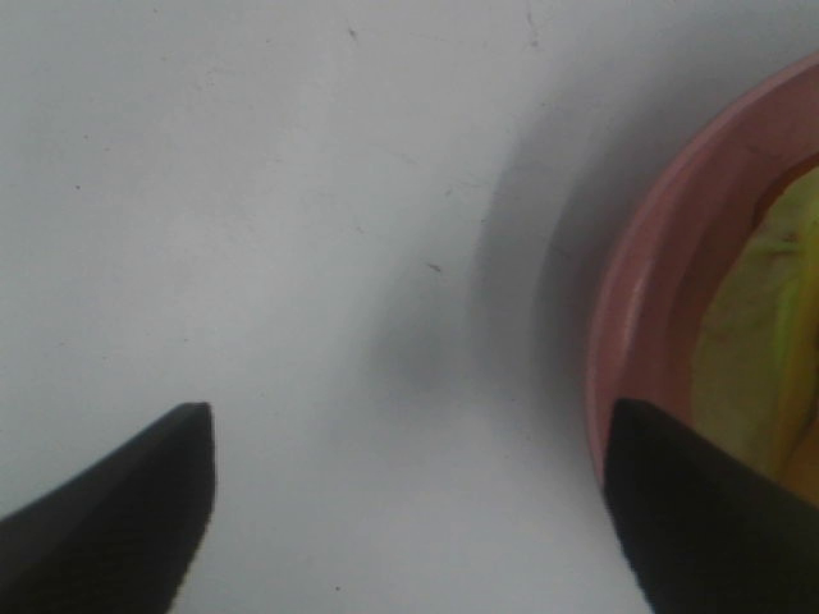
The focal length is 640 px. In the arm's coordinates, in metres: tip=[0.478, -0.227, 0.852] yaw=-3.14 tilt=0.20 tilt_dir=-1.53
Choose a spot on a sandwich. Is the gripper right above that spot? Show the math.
Sandwich: at (768, 344)
Going straight down, the gripper lands at: (405, 324)
Gap right in the image ≈ 0.107 m
Gap up in the image ≈ 0.003 m
Image right, in the arm's axes = (cos(yaw), sin(yaw)) = (cos(-3.14), sin(-3.14)) = (-1.000, -0.002)
Image up, in the arm's axes = (-sin(yaw), cos(yaw)) = (0.002, -1.000)
Move = gap right · image right + gap up · image up = 0.107 · (-1.000, -0.002) + 0.003 · (0.002, -1.000) = (-0.107, -0.003) m
New position = tip + move = (0.478, -0.227) + (-0.107, -0.003) = (0.371, -0.230) m
Distance to move = √((-0.107)² + (-0.003)²) = 0.107 m
Lined up (within 0.02 m)? 0.107 ≥ 0.02, so no
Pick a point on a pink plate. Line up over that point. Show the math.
Pink plate: at (640, 296)
Going straight down, the gripper lands at: (405, 324)
Gap right in the image ≈ 0.079 m
Gap up in the image ≈ 0.012 m
Image right, in the arm's axes = (cos(yaw), sin(yaw)) = (cos(-3.14), sin(-3.14)) = (-1.000, -0.002)
Image up, in the arm's axes = (-sin(yaw), cos(yaw)) = (0.002, -1.000)
Move = gap right · image right + gap up · image up = 0.079 · (-1.000, -0.002) + 0.012 · (0.002, -1.000) = (-0.079, -0.012) m
New position = tip + move = (0.478, -0.227) + (-0.079, -0.012) = (0.399, -0.239) m
Distance to move = √((-0.079)² + (-0.012)²) = 0.080 m
Lined up to begin with (within 0.02 m)? 0.080 ≥ 0.02, so no
